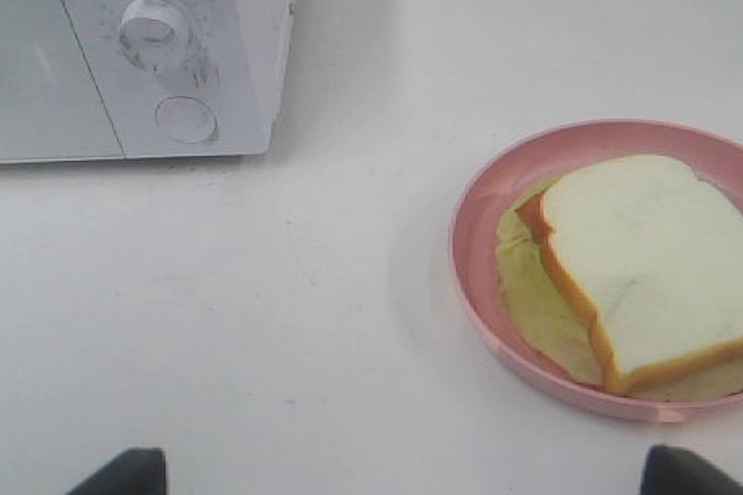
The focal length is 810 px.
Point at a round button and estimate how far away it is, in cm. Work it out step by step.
Position in the image: (185, 119)
Endpoints: (156, 120), (214, 120)
Span in the image = 214 − 156 = 58 px
Actual span ≈ 3.5 cm
Depth = focal length × actual span / span in the image = 810 × 3.5 / 58 = 48.9 cm
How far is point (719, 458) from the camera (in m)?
0.387
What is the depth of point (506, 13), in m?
0.641
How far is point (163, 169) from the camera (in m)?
0.539
